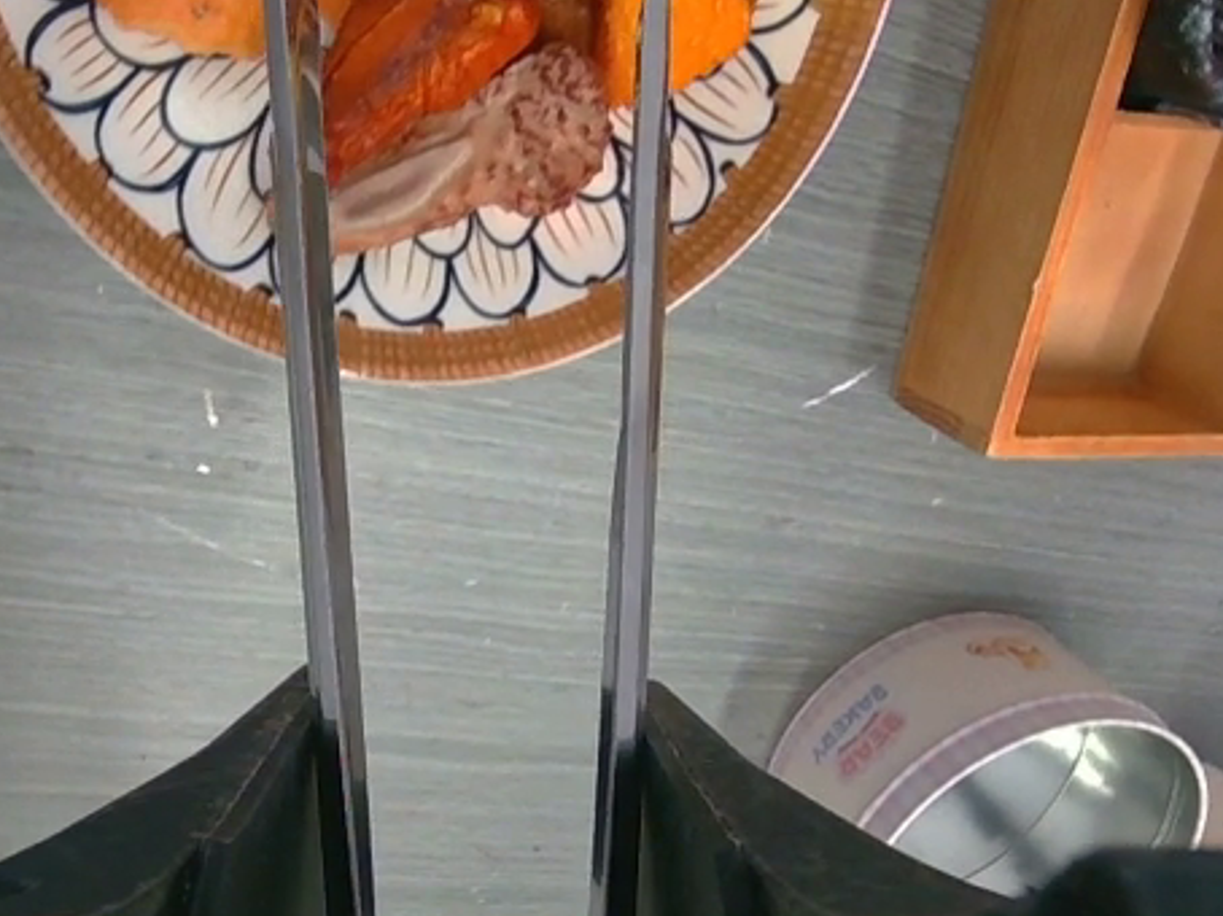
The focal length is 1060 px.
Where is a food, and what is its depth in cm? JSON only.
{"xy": [523, 146], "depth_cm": 23.0}
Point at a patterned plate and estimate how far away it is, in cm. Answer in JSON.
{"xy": [141, 133], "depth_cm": 23.2}
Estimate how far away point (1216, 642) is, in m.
0.42
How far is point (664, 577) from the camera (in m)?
0.34
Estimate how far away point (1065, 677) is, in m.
0.35
